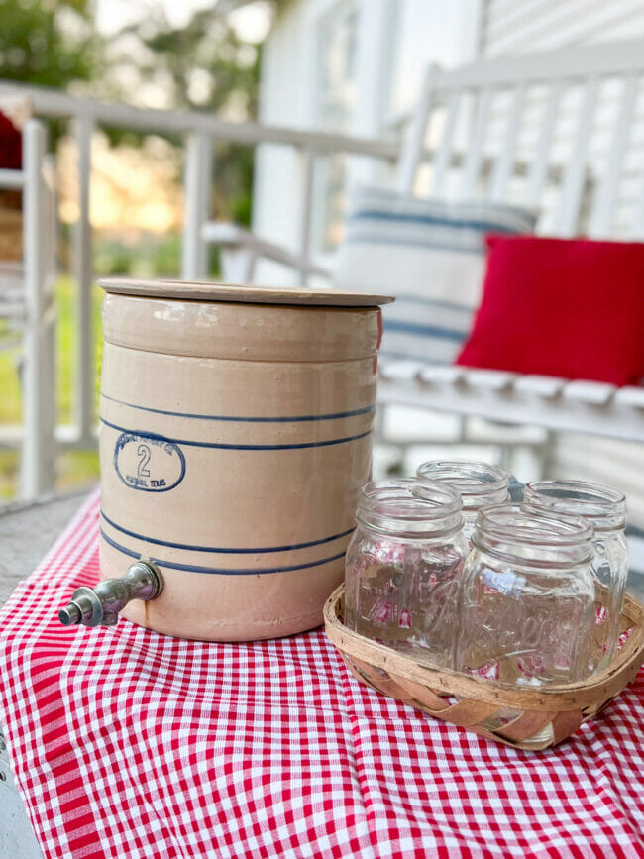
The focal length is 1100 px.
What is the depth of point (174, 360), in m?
0.930
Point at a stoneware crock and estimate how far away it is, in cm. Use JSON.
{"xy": [233, 449], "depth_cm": 93.3}
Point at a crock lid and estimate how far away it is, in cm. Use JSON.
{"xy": [241, 292], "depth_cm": 90.1}
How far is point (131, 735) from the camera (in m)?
0.870
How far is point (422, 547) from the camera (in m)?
0.901
